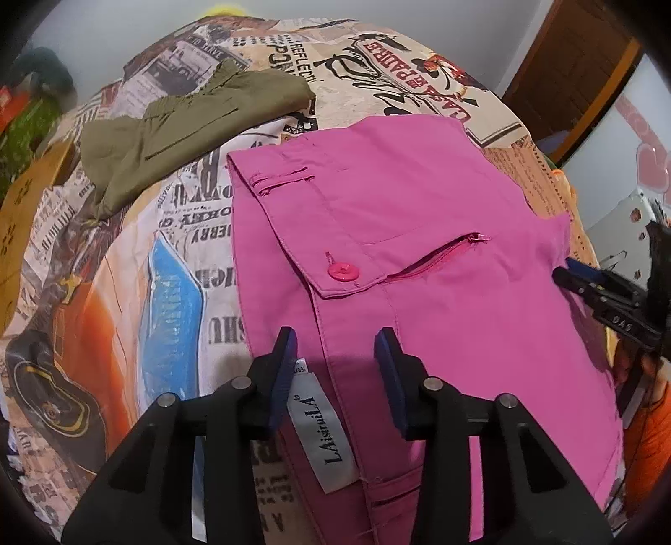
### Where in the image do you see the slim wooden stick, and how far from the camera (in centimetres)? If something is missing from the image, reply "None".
None

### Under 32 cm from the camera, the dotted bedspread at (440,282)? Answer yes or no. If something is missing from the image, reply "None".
None

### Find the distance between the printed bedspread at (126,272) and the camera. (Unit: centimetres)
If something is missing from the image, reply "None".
14.4 cm

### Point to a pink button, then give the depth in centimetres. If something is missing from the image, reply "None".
(343,271), 14.3 cm

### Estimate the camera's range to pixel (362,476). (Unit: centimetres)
8.5 cm

